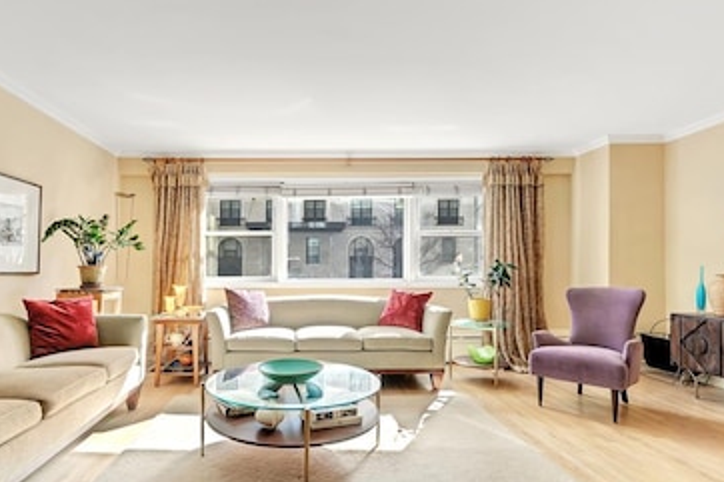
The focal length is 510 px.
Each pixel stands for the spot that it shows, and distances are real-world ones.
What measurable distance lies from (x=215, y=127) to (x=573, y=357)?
3.51m

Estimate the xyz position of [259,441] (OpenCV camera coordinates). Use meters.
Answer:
(-0.50, 0.94, 2.28)

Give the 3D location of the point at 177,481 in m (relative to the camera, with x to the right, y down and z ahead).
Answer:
(-0.92, 1.18, 2.33)

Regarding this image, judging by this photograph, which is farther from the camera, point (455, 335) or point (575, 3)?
point (455, 335)

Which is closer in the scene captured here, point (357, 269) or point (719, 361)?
point (719, 361)

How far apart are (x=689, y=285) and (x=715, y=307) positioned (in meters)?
0.78

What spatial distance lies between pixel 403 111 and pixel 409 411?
93.7 inches

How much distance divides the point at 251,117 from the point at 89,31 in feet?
5.49

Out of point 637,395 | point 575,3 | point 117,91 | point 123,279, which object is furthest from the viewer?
point 123,279

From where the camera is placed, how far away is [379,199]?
598 centimetres

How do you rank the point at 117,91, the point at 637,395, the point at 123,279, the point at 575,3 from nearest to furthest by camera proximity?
the point at 575,3
the point at 117,91
the point at 637,395
the point at 123,279

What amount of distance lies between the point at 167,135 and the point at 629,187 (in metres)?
4.52

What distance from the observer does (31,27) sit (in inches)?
105

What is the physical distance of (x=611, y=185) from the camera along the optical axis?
5381 millimetres

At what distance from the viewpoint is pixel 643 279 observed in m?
5.34

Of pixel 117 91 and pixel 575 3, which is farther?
pixel 117 91

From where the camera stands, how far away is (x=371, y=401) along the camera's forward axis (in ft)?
10.4

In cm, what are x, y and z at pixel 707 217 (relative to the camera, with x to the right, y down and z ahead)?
(297, -18, 493)

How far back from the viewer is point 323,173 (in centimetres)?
572

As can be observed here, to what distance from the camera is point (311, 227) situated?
588 cm

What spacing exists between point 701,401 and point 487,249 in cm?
229

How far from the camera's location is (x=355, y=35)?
9.61ft

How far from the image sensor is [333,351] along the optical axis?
4341 millimetres
